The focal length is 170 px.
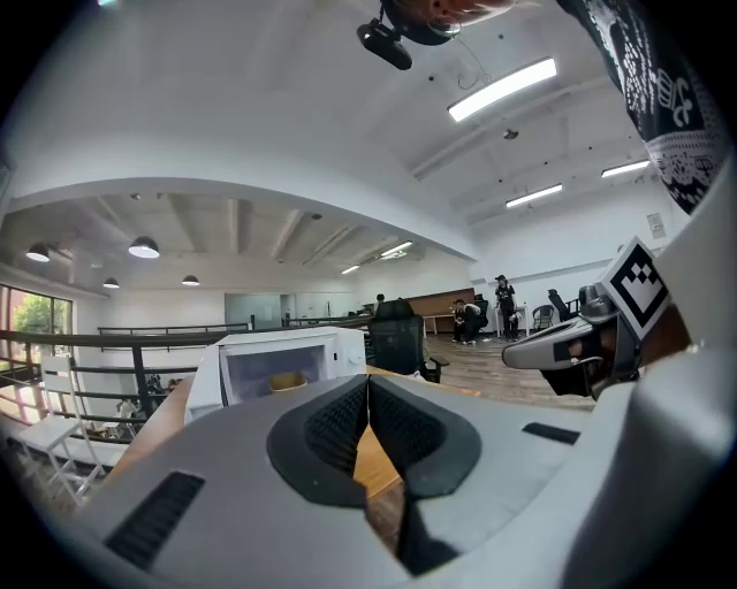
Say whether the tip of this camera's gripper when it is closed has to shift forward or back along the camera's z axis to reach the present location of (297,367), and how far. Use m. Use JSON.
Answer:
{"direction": "forward", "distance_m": 0.461}

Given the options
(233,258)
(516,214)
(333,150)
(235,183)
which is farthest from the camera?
(233,258)

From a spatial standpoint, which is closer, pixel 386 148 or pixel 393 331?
pixel 393 331

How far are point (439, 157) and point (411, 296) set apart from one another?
13.129 feet

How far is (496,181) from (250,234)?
258.17 inches

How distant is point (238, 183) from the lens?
3.538 feet

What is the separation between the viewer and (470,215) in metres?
4.06

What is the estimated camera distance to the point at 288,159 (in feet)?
4.54

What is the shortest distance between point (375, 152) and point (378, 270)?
4.07 metres

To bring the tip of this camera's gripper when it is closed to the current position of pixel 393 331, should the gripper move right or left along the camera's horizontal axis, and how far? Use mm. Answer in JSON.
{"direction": "right", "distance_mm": 216}

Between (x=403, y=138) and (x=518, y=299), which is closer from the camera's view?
(x=403, y=138)

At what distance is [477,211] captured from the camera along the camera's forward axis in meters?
3.83

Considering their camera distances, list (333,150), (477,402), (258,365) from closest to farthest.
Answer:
(477,402) < (258,365) < (333,150)

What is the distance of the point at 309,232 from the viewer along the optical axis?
4828mm

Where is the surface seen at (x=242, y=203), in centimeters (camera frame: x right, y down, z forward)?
(-284.9, -198.9, 317.3)

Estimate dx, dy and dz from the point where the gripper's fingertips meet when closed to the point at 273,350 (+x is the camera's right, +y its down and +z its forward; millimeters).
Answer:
(-260, 107, 305)

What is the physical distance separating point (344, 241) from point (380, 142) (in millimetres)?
3252

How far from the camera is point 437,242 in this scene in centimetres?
292.0

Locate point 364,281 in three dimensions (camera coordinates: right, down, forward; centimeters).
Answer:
(-13.4, -33.4, 622.0)

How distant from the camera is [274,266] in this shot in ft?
17.57

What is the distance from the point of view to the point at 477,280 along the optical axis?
4.38 meters

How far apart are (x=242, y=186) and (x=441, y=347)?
4.46 metres

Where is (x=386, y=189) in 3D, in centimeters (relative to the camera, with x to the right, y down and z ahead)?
(26.0, -145.0, 226.1)

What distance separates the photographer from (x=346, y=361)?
19.72 inches

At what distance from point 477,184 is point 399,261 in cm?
328.4

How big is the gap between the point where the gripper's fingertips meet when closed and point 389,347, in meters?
1.47

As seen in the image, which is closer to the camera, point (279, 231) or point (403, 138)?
point (403, 138)
